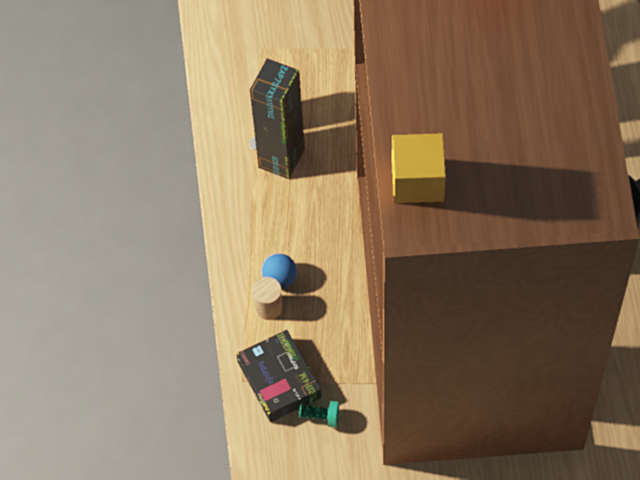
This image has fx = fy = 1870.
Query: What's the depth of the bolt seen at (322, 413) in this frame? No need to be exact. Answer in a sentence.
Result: Seen from the camera, the bolt seen at (322, 413) lies at a depth of 7 feet.
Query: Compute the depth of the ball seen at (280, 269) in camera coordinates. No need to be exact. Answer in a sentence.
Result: The depth at the ball seen at (280, 269) is 7 feet.
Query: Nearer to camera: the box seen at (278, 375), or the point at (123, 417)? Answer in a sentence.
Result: Of the point at (123, 417) and the box seen at (278, 375), the one nearer the lens is the box seen at (278, 375).
